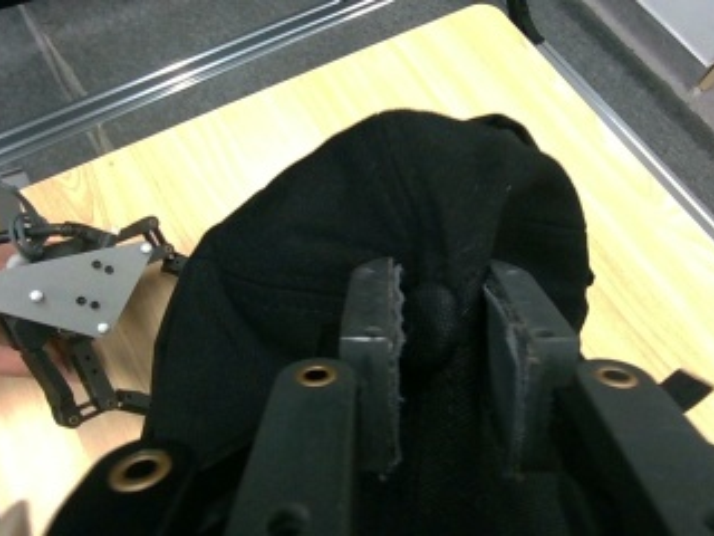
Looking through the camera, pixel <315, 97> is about 48.7 cm away.
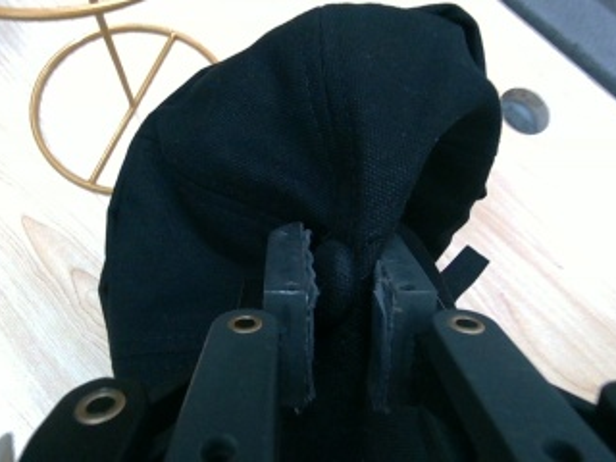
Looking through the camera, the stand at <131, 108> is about 33.2 cm away.
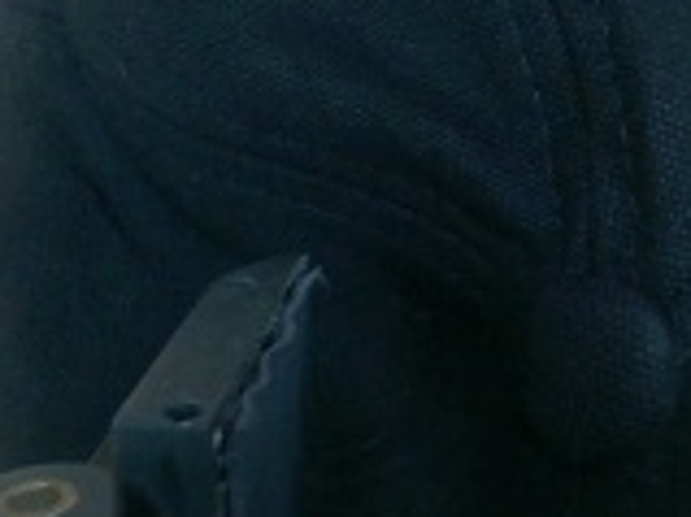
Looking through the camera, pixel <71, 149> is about 12.1 cm away.
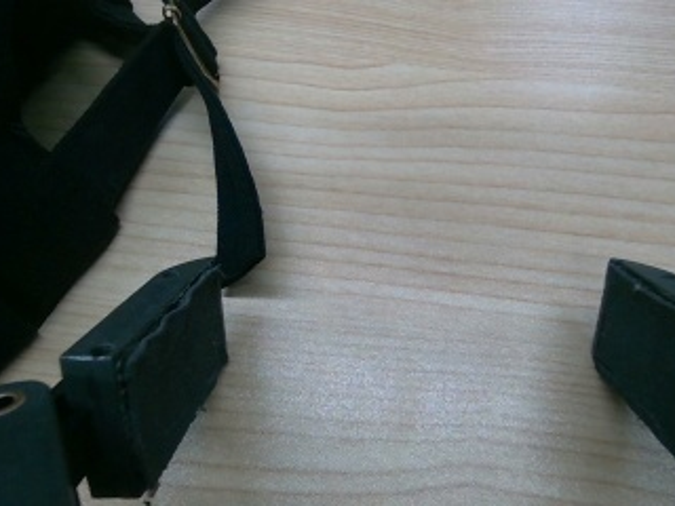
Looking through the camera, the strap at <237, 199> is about 11.6 cm away.
